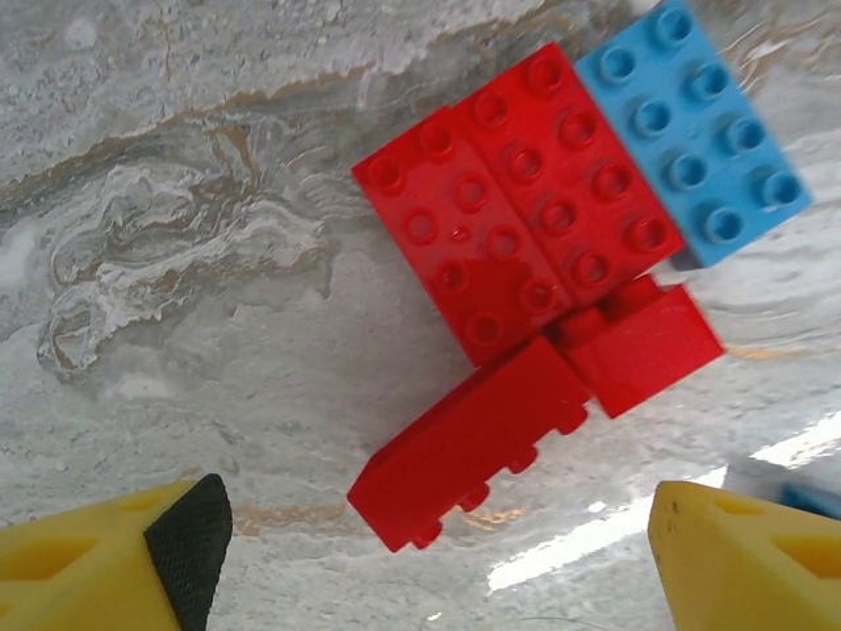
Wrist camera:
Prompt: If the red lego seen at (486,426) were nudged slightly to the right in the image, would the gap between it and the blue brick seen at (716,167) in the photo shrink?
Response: yes

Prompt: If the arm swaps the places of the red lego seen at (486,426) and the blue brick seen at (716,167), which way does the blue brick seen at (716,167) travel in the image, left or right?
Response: left

